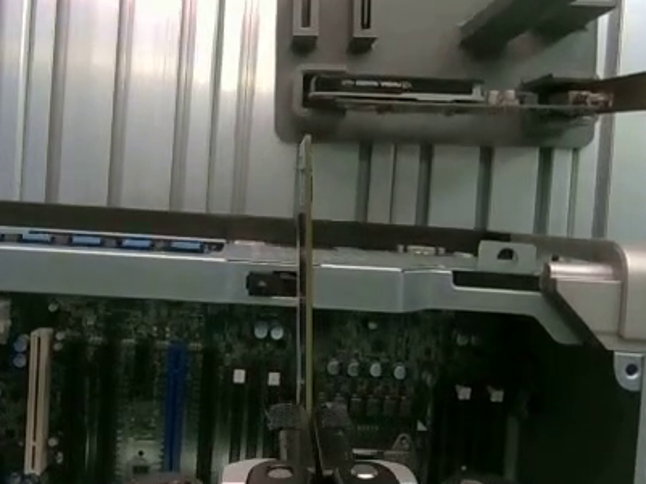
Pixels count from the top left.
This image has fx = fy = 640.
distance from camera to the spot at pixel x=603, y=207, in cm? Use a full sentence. Seen from the camera, the spot at pixel x=603, y=207 lies at a depth of 43.0 centimetres.
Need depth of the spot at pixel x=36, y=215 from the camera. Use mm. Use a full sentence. The spot at pixel x=36, y=215 has a depth from the camera of 373 millimetres.
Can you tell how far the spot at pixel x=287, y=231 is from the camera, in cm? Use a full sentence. The camera sees the spot at pixel x=287, y=231 at a depth of 39.1 centimetres.
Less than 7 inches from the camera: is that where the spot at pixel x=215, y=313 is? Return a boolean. false
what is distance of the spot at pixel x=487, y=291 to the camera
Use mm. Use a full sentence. The spot at pixel x=487, y=291 appears at a camera distance of 267 millimetres.
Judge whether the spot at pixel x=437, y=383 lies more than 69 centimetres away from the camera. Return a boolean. false
